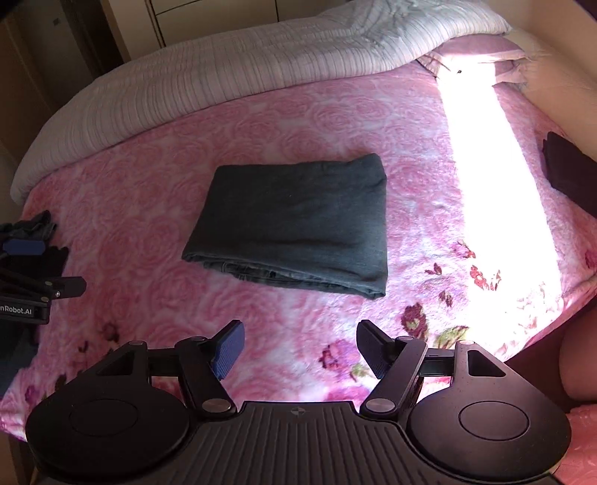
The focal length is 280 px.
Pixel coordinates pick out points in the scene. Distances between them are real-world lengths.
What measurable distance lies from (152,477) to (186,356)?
0.047 metres

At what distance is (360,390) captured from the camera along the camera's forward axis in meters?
0.304

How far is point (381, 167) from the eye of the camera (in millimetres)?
469

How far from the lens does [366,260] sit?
36.4 cm

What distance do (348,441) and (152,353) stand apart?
0.068 m

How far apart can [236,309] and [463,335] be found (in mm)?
317

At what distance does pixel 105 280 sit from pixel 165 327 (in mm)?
176

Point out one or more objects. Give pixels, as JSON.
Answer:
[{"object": "striped duvet", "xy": [239, 75]}, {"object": "folded dark jeans", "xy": [299, 220]}]

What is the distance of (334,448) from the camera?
45mm

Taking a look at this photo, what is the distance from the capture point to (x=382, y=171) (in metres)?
0.464

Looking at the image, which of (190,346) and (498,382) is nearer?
(498,382)

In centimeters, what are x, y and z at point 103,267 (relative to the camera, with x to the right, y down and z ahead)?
(-37.6, 1.4, 42.8)

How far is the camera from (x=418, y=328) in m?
0.340

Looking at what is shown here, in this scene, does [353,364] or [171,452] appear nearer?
[171,452]

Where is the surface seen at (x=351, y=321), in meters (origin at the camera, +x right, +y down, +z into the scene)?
(0.062, 0.079, 0.350)

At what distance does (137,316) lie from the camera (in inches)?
14.77

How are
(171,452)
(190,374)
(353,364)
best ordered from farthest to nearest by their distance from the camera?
(353,364)
(190,374)
(171,452)

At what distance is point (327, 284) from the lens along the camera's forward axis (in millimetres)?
374
